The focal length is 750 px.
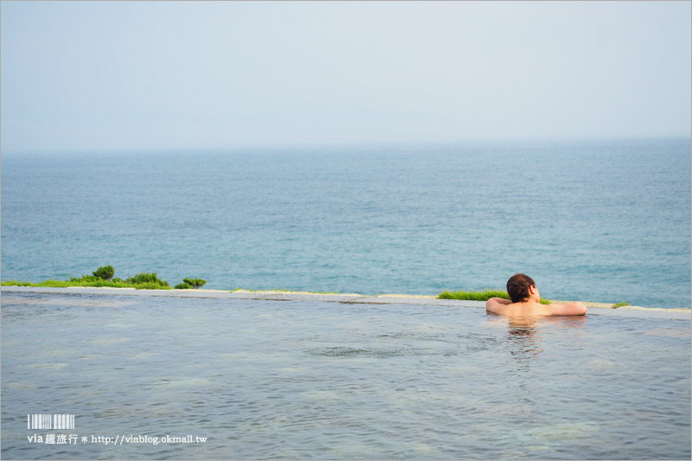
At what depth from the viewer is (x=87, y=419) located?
7.14 m

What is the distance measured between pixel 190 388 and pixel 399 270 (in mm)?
49928

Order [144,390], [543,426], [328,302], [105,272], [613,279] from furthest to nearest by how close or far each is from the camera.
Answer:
[613,279] > [105,272] > [328,302] > [144,390] > [543,426]

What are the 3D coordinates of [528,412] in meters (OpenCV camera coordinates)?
(1.70, 1.70, 6.98)

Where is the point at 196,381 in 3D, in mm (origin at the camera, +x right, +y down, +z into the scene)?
(-1650, 1674, 8305)

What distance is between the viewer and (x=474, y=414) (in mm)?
6949

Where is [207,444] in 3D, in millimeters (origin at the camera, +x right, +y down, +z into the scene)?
(-1174, 1815, 6352)

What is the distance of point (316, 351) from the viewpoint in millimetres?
9461

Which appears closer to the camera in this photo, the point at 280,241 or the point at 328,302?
the point at 328,302

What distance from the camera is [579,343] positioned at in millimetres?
9602

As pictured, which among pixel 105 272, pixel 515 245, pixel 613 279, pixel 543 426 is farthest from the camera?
pixel 515 245

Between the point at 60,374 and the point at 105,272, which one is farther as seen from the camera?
the point at 105,272

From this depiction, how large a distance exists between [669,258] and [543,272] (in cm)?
1311

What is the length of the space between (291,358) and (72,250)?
211 feet

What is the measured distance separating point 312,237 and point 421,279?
20657 mm

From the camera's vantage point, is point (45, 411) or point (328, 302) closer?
point (45, 411)

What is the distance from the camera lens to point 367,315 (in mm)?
11648

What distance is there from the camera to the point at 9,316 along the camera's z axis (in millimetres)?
12281

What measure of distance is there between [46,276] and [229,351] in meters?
53.1

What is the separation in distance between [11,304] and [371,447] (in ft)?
31.0

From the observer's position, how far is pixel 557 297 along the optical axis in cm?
4878

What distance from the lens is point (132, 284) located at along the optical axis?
15344 millimetres

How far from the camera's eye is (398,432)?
6543 millimetres
